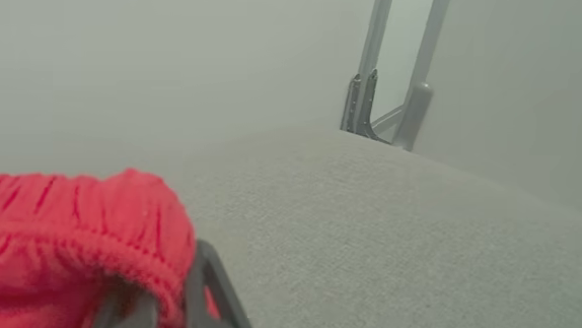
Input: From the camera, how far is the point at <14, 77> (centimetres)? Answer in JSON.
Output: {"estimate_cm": 56.8}
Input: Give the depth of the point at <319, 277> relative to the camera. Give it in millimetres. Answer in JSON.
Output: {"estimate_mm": 333}
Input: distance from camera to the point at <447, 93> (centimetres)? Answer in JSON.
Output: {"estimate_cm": 117.0}
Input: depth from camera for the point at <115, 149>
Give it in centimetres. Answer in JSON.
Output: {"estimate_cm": 74.3}
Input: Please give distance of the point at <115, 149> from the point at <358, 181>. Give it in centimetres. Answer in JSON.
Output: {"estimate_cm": 42.6}
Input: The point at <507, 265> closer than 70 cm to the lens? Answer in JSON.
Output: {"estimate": true}
